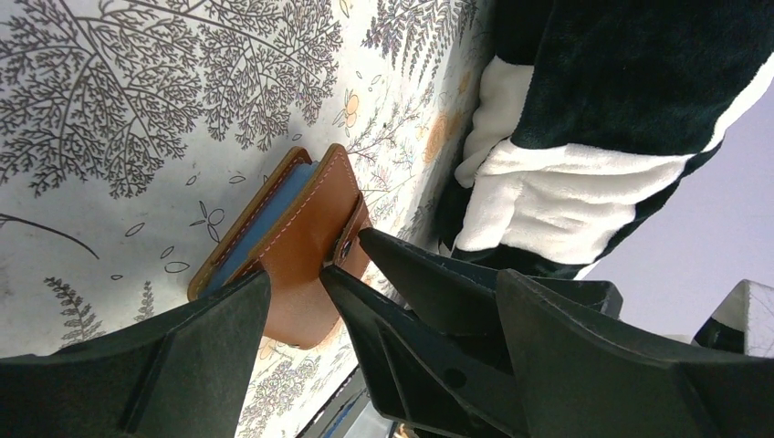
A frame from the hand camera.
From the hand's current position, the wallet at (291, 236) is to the left.
